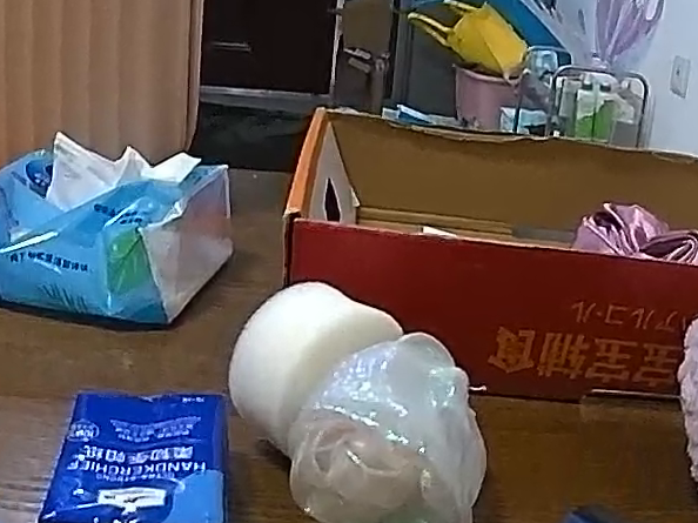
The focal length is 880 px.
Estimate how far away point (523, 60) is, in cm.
226.8
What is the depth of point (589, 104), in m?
1.887
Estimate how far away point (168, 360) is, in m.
0.380
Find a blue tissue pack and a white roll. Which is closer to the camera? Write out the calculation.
Blue tissue pack: at (139, 487), depth ~ 25.0 cm
White roll: at (308, 327), depth ~ 28.8 cm
Depths: 25.0 < 28.8
Closer to the camera: blue tissue pack
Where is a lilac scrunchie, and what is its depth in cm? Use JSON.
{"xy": [622, 227], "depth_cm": 46.4}
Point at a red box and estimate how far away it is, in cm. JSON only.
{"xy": [517, 295], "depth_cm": 34.5}
